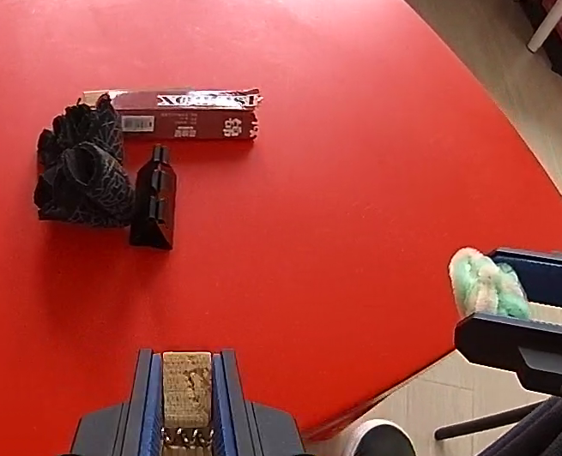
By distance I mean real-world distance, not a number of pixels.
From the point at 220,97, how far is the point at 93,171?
0.103 m

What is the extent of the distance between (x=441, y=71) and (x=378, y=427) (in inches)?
19.42

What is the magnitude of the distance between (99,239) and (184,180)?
5.4 centimetres

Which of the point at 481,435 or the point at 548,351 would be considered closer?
the point at 548,351

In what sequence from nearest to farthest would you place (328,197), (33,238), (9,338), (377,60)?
(9,338), (33,238), (328,197), (377,60)

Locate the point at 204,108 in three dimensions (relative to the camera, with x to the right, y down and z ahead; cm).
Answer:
(-3.7, -6.1, 26.0)

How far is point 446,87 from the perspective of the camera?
0.378 m

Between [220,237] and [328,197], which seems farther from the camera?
[328,197]

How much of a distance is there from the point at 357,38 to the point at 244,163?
0.172 m

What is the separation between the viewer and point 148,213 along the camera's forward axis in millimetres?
208

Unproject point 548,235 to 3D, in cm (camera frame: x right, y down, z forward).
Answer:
(18.2, 0.4, 32.4)

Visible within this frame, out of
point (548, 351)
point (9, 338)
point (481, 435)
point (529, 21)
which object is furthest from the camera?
point (529, 21)

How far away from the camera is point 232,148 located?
273 mm

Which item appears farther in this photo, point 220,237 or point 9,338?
point 220,237

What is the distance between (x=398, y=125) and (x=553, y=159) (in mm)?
1218

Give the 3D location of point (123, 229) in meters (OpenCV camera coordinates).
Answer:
(-0.069, 0.000, 0.225)

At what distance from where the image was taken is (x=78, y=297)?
201 millimetres

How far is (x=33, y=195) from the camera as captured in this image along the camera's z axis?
219mm

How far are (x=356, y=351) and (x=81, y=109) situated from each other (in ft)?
0.522

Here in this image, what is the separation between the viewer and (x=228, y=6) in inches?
13.75

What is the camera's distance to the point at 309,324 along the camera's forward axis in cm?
22.9

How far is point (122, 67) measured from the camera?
28.3 centimetres

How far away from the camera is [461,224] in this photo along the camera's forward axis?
0.978 feet
